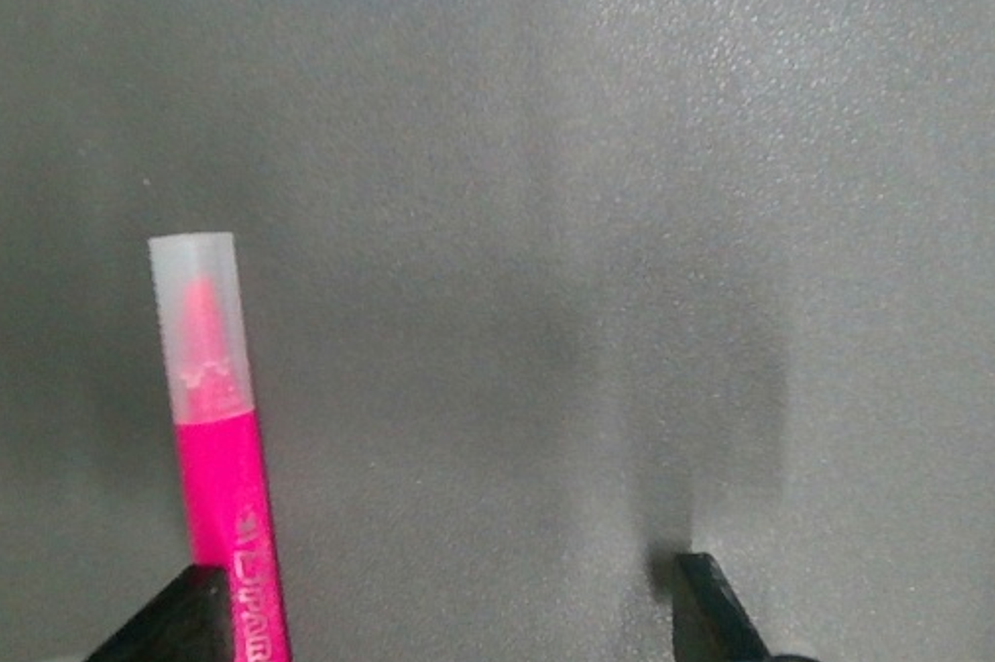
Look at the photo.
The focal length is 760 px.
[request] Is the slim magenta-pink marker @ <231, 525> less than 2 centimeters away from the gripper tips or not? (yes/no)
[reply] No.
